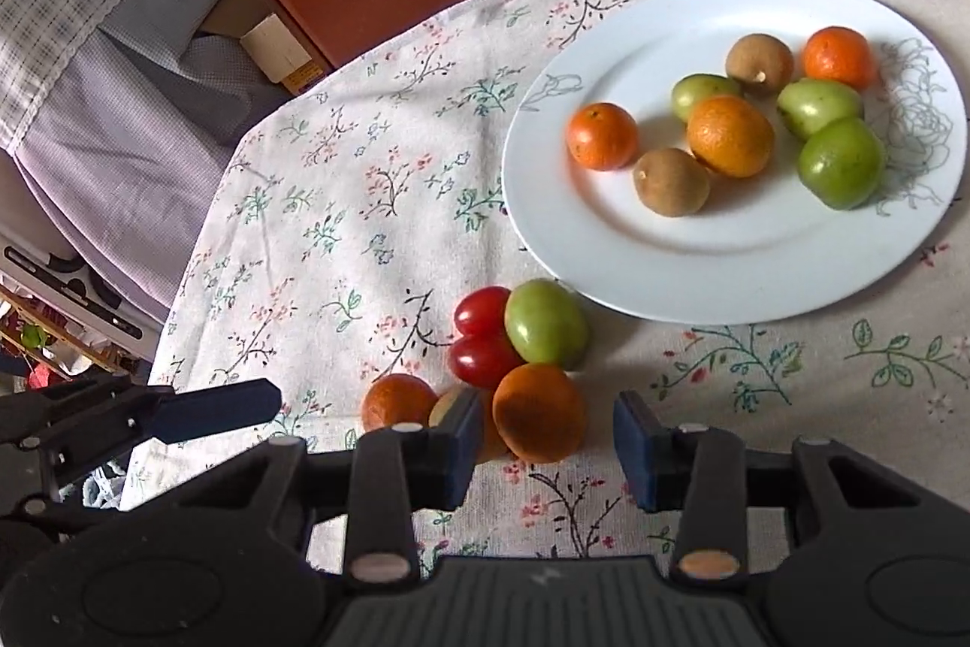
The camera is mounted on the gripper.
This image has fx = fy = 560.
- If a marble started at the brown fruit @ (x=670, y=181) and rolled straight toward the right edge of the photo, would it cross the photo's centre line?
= no
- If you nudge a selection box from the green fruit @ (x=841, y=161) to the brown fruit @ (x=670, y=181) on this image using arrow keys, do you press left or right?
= left
